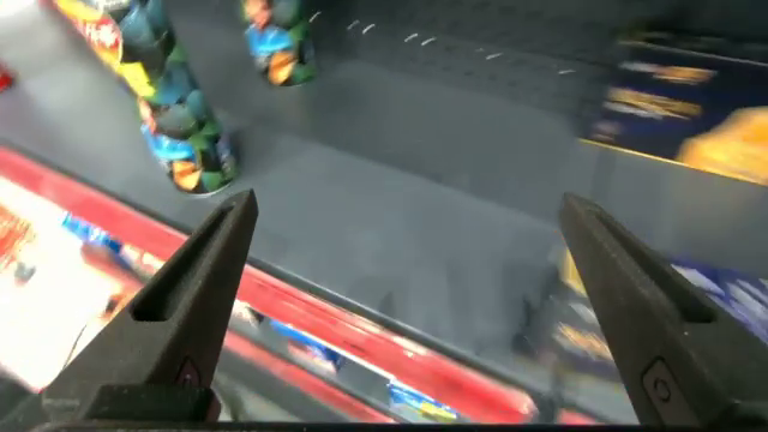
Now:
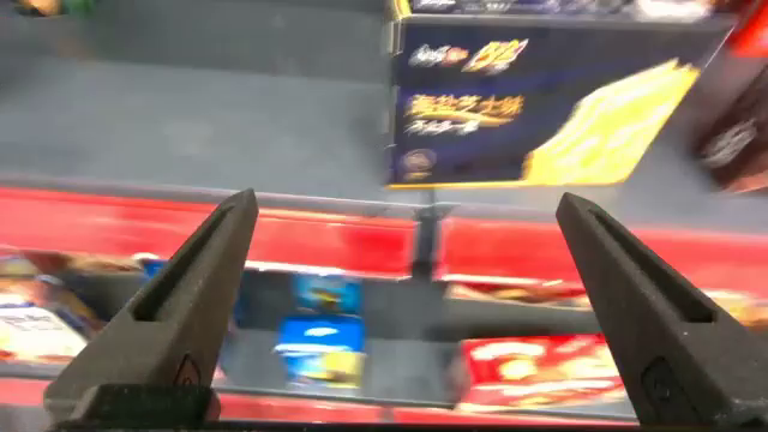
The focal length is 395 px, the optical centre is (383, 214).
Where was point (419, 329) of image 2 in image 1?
hidden
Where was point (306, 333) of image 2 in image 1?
hidden
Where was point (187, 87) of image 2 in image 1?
[373, 190]
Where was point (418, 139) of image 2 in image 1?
[561, 353]
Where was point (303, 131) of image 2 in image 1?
[459, 270]
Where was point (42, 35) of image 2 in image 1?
[278, 106]
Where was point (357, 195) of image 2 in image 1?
[491, 361]
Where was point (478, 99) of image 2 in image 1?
hidden
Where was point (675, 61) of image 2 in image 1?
out of view
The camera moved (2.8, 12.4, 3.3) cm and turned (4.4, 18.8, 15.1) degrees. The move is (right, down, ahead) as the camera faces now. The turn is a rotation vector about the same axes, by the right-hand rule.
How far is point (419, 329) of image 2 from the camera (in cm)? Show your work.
Same point in image 1: hidden, so can't triangulate
Depth by eye ≈ 61.3 cm
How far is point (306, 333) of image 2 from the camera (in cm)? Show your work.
Same point in image 1: hidden, so can't triangulate
Depth by eye ≈ 47.5 cm
